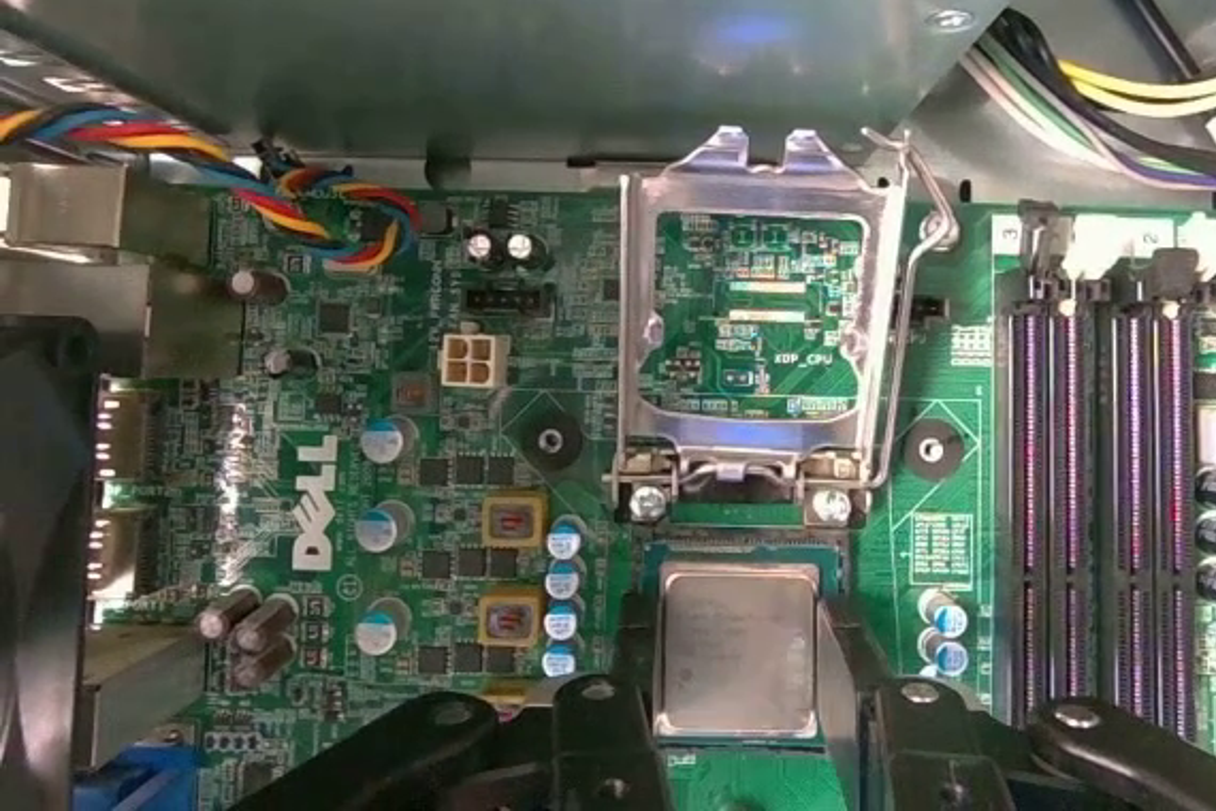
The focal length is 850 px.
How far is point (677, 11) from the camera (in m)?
0.102
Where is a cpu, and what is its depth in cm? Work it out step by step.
Location: (737, 647)
Edge pixels: (737, 564), (737, 737)
Apparent size = 737 - 564 = 173 px
Actual size ~ 3.3 cm
Distance = focal length * actual size / apparent size = 850 * 3.3 / 173 = 16.2 cm
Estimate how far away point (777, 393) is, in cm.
16.7
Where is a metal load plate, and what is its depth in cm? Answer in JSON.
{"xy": [764, 310], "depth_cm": 16.8}
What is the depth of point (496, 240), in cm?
16.1
